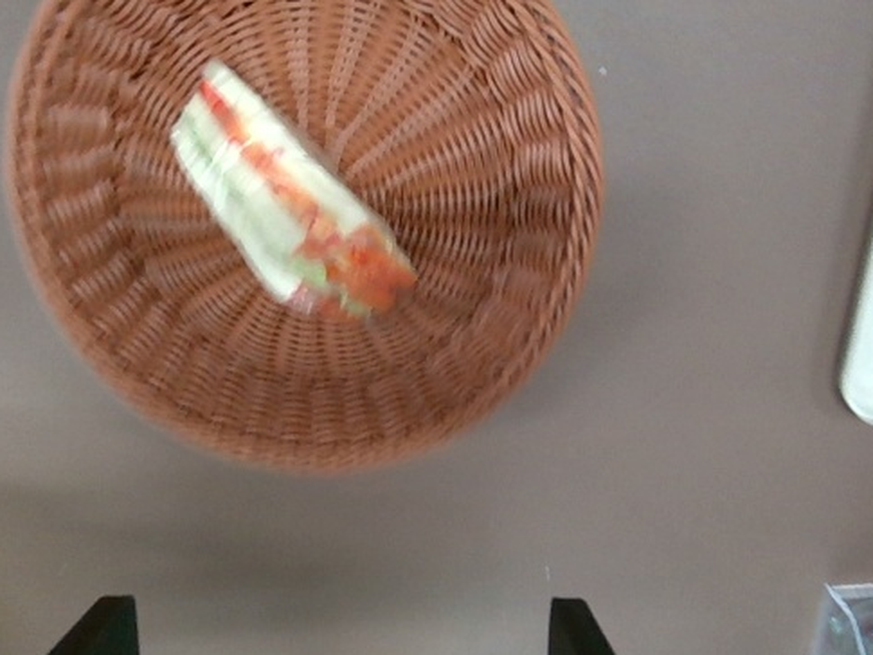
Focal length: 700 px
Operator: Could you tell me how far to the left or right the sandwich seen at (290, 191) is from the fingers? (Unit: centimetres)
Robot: Left: 3.3 cm.
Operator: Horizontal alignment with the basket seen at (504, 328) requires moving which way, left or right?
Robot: Right.
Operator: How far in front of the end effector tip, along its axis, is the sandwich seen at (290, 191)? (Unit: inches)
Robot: Approximately 5.8 in.
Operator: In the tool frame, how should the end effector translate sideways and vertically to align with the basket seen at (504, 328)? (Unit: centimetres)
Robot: Right: 7.1 cm, up: 4.5 cm.
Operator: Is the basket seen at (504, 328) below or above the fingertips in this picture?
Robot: Above.
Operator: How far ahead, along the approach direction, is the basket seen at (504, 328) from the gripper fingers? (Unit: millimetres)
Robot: Approximately 233 mm.
